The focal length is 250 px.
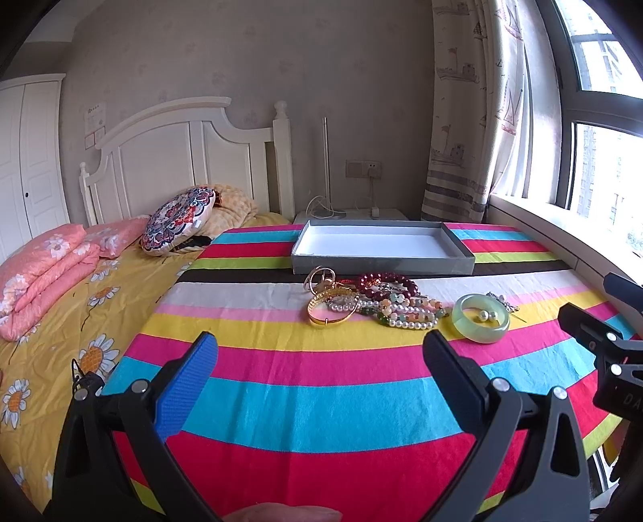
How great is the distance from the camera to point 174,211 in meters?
0.863

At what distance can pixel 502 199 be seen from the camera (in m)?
0.618

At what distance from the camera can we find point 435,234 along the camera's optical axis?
48.8 cm

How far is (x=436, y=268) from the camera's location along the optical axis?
35.2 centimetres

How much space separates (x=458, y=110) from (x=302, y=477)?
1.098 m

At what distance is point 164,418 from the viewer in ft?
0.185

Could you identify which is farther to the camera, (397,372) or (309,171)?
(309,171)

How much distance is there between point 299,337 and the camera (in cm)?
26.3

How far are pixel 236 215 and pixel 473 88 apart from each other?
3.662ft

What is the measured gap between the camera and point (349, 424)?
168mm

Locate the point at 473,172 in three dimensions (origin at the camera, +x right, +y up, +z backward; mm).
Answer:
(560, 336, -742)

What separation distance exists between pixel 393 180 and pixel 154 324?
117.1 centimetres

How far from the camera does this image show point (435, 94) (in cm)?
78.0

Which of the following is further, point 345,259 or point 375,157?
point 375,157

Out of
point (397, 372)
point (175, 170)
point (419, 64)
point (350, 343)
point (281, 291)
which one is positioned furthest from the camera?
point (175, 170)

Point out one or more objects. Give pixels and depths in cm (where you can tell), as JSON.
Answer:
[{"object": "white headboard", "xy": [181, 161], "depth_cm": 107.6}, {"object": "patterned cushion", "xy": [178, 225], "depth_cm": 78.4}, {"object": "striped cloth", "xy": [321, 402], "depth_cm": 18.9}, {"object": "gold bangle", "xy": [332, 310]}, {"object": "pale green jade bangle", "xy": [480, 323]}, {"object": "dark red bead bracelet", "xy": [389, 278]}]

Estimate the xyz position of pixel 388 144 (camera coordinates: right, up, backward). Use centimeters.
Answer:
(32.9, 58.0, -107.3)

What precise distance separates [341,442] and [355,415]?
0.028 meters
